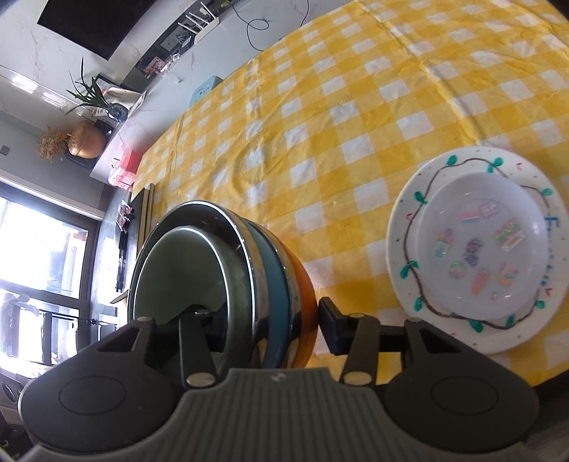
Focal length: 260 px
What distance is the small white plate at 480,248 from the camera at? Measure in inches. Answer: 6 in
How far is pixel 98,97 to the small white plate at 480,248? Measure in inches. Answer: 84 in
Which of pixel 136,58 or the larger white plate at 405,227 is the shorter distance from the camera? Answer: the larger white plate at 405,227
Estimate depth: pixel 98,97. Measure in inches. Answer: 54 in
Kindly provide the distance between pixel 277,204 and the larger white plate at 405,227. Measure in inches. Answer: 6 in
